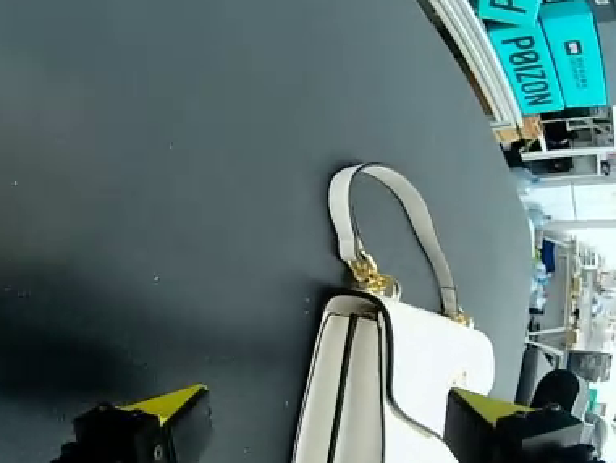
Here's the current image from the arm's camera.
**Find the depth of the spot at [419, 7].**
363 mm

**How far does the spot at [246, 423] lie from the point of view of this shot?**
154 mm

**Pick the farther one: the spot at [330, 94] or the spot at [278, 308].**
the spot at [330, 94]

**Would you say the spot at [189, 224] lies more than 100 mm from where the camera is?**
yes

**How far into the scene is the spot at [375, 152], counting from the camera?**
252 mm

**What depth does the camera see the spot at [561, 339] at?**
3501 mm

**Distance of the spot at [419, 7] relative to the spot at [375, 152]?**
279 mm

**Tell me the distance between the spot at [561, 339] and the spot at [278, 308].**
4945 mm

